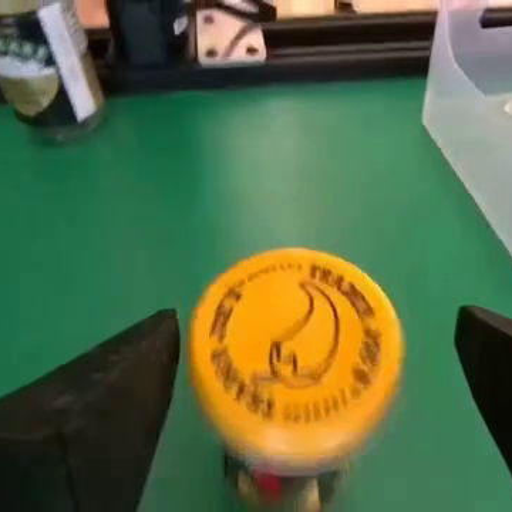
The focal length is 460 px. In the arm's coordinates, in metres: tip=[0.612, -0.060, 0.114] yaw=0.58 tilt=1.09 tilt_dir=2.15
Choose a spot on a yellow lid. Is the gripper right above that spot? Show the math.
Yellow lid: pixel (296, 354)
Spot straight below the gripper: (313, 330)
Offset right in the picture: about -0.004 m
Offset up in the picture: about -0.008 m
Picture right, in the arm's axes = (cos(yaw), sin(yaw)) = (cos(0.58), sin(0.58)) = (0.836, 0.548)
Picture up, in the arm's axes = (-sin(yaw), cos(yaw)) = (-0.548, 0.836)
Move = offset right * picture right + offset up * picture up = -0.004 * (0.836, 0.548) + (-0.008) * (-0.548, 0.836) = (0.001, -0.009) m
Target = tip + move = (0.612, -0.060) + (0.001, -0.009) = (0.613, -0.069) m
Length of the move = sqrt(0.001^2 + (-0.009)^2) = 0.009 m
Lined up (within 0.02 m)? 0.009 < 0.02, so yes
